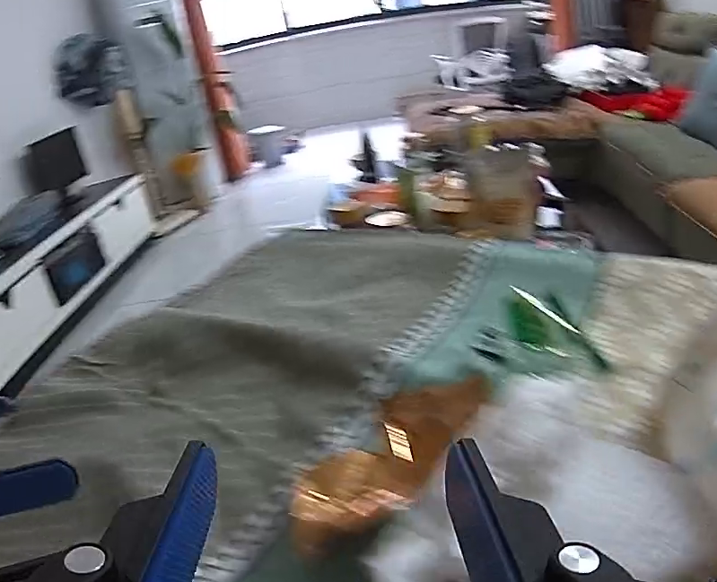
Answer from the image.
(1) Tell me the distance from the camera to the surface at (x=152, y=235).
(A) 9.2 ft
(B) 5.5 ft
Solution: A
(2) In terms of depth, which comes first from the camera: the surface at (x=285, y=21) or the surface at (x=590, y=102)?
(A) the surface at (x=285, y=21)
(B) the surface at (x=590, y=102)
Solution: B
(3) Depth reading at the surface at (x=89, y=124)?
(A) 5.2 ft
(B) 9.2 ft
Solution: B
